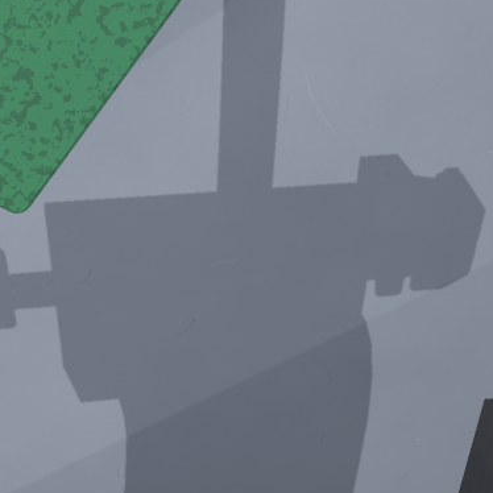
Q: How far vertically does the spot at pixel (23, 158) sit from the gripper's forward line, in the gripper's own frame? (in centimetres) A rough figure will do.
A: up: 1
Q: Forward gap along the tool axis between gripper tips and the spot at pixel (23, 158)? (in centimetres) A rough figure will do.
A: 7
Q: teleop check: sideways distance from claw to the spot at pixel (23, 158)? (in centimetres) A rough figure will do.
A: left: 2
